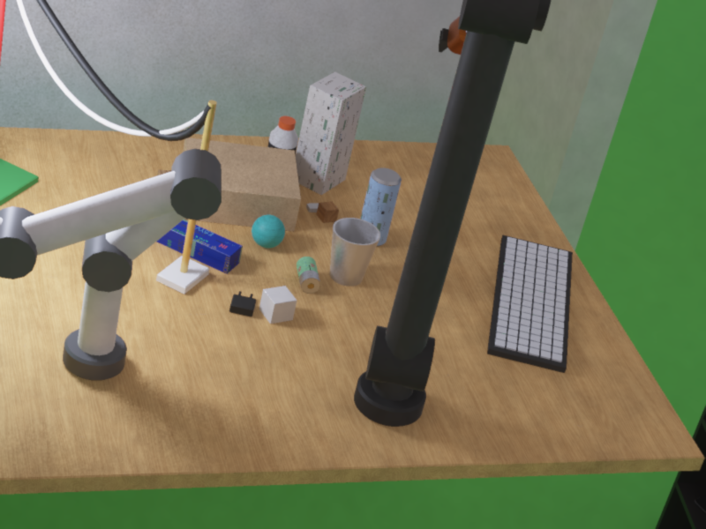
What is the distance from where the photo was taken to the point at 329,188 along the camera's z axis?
9.828 ft

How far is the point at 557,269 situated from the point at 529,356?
28.5 cm

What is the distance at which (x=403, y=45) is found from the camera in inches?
127.52

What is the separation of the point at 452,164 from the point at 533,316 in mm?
626

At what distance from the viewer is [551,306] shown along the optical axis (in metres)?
2.799

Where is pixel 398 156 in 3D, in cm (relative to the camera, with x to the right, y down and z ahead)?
(8.7, -20.7, 315.2)

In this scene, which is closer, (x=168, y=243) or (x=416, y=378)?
(x=416, y=378)

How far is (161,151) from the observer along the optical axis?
2996mm

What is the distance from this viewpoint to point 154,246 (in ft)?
8.994

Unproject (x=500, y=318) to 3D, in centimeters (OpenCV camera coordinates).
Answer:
(24.5, 9.0, 273.7)

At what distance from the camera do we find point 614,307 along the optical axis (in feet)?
15.193

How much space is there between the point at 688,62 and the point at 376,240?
12.019 ft

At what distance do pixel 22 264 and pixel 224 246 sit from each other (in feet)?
1.720

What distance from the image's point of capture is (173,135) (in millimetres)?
2557

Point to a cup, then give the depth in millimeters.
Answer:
(352, 249), 2704 millimeters

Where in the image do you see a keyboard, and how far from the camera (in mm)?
(531,304), 2790 mm

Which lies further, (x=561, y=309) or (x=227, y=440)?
(x=561, y=309)

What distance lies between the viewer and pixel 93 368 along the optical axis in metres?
2.406

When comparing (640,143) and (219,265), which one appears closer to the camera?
(219,265)
